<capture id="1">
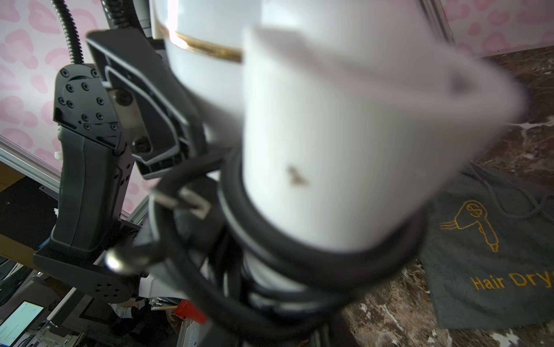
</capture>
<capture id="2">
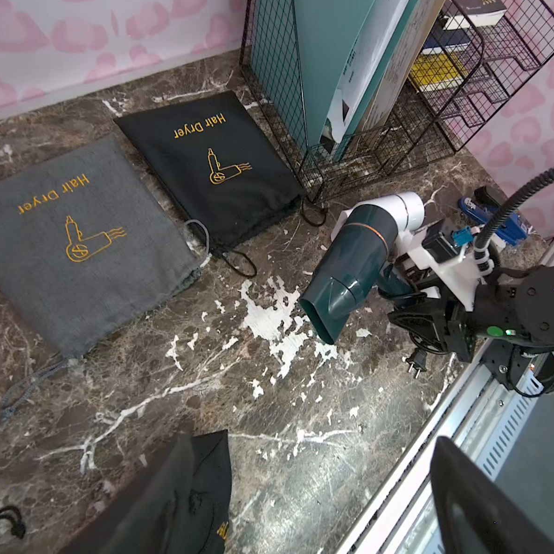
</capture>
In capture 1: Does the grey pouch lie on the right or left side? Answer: right
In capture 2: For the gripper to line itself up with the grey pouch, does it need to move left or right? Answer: left
